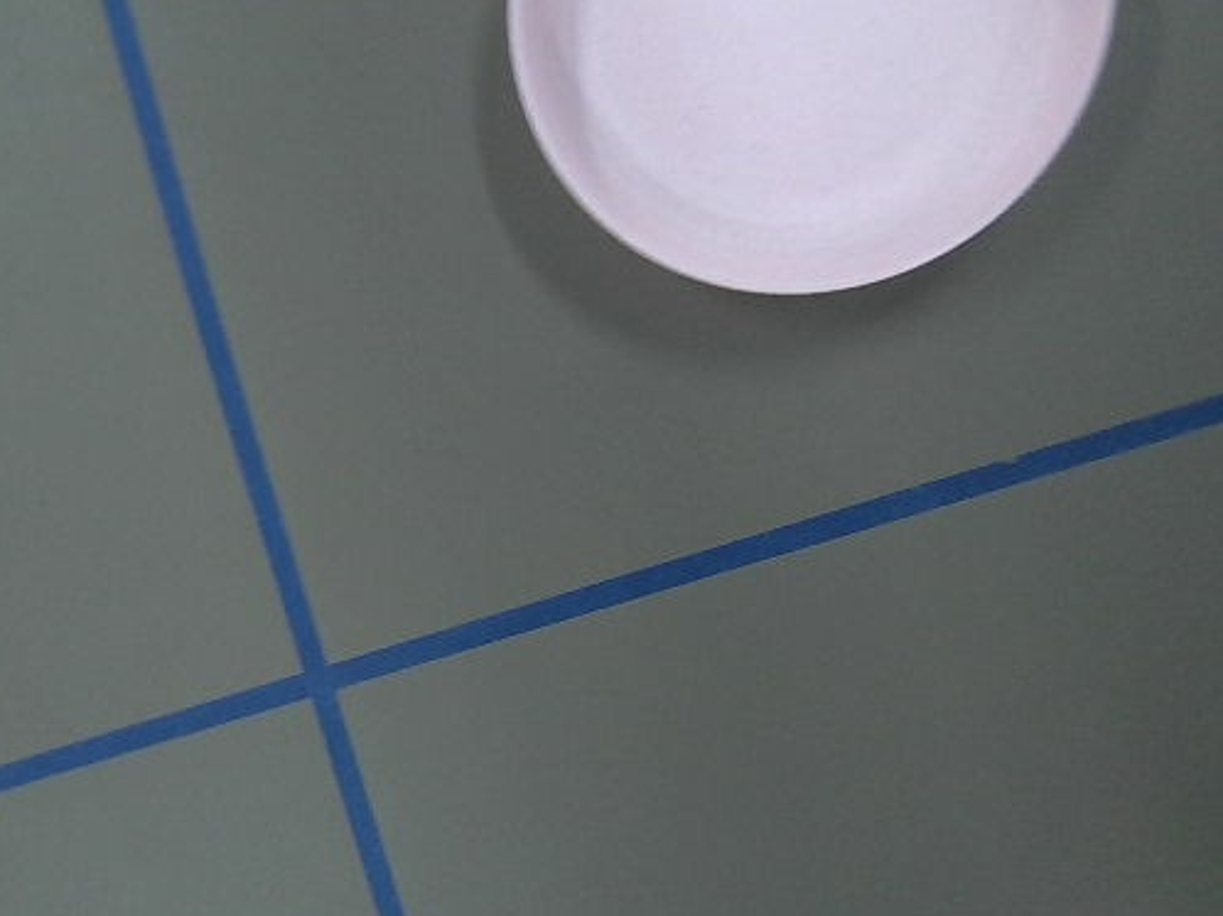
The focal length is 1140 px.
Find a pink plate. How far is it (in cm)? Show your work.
Position in the image: (794, 87)
Endpoints: (519, 85), (1091, 85)
Size in the image = 1091 - 519 = 572 px
Physical size ≈ 19.8 cm
Distance = focal length · physical size / size in the image = 1140 · 19.8 / 572 = 39.5 cm
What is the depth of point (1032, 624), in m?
0.42
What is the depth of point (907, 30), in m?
0.41
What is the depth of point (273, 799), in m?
0.45
